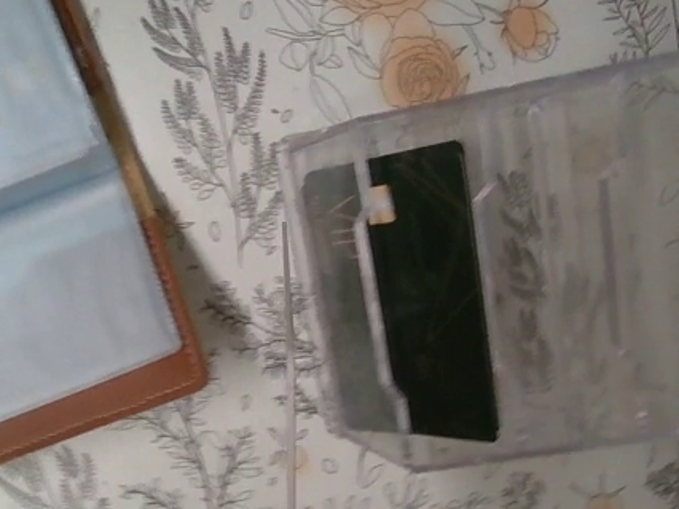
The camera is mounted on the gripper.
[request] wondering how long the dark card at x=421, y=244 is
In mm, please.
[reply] 86 mm.
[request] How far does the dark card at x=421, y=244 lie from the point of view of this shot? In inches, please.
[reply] 7.0 in.
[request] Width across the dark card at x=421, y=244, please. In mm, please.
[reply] 29 mm.
